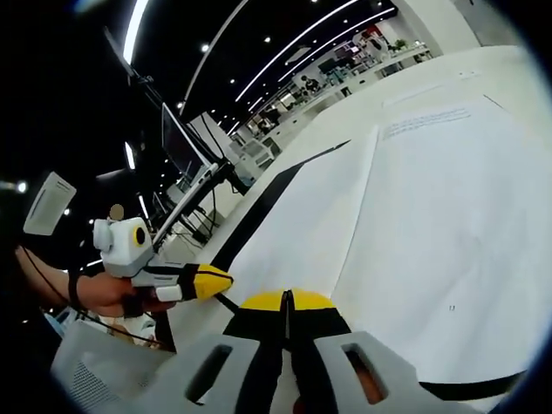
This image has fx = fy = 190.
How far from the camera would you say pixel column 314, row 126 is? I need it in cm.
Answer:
69.6
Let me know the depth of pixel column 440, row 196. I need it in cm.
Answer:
8.6
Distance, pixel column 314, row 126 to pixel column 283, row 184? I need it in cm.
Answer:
45.1
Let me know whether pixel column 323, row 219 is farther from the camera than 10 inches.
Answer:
no
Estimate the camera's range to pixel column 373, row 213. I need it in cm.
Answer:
12.8
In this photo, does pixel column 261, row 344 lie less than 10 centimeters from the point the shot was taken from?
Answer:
yes
